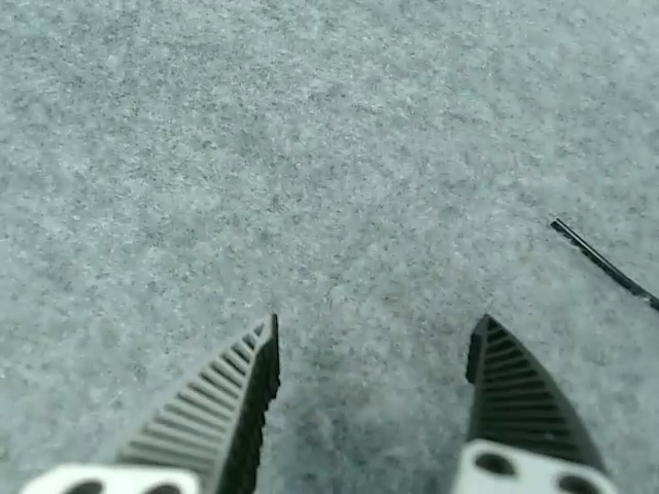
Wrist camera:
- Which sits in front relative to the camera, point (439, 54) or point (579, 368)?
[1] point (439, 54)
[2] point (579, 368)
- 2
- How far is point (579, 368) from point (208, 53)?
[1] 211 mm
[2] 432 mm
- 1
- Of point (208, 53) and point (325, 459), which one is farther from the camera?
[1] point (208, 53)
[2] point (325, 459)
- 1
